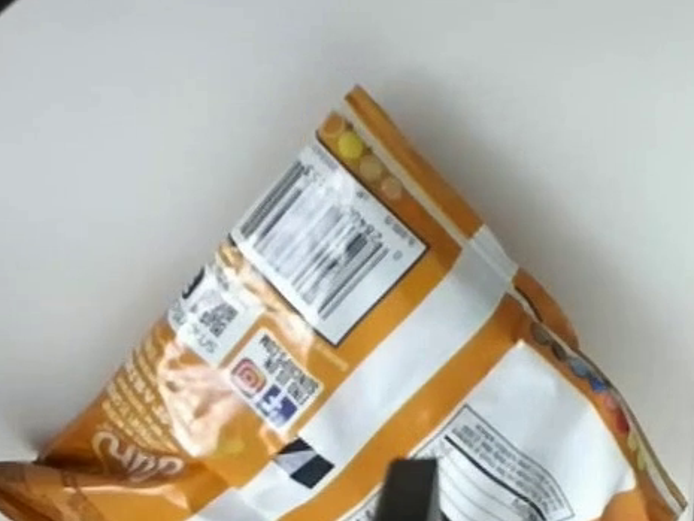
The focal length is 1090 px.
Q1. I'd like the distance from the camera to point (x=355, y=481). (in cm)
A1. ~25.7 cm

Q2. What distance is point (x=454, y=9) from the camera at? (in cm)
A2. ~24.5 cm

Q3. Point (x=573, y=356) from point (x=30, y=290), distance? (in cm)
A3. ~13.3 cm

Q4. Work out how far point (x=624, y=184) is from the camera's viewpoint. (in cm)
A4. ~26.5 cm

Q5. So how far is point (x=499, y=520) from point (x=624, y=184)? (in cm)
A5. ~8.8 cm

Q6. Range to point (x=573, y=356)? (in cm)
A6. ~25.6 cm

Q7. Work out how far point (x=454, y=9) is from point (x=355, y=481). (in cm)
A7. ~10.9 cm

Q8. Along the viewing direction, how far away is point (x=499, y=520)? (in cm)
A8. ~26.2 cm

